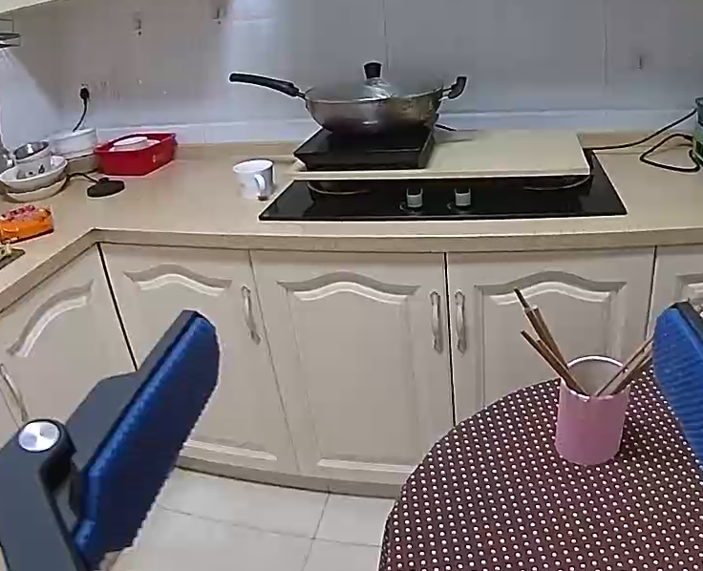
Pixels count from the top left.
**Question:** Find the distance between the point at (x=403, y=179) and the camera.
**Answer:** 115cm.

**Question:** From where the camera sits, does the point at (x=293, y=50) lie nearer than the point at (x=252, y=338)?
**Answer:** No.

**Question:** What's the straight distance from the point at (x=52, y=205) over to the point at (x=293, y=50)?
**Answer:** 79cm.

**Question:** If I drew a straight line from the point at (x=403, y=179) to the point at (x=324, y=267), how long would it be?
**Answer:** 24cm.

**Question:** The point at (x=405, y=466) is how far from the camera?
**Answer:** 138cm.

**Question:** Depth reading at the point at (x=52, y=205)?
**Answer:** 141cm.

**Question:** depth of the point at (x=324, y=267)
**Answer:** 115cm.

